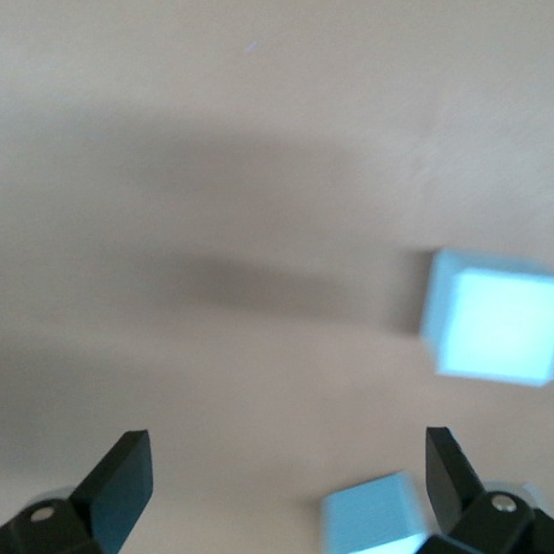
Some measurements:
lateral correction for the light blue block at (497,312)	Right
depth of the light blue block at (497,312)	25.5 cm
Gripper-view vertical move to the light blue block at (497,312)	Up
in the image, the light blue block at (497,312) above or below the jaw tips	Above
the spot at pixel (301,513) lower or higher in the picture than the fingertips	Lower
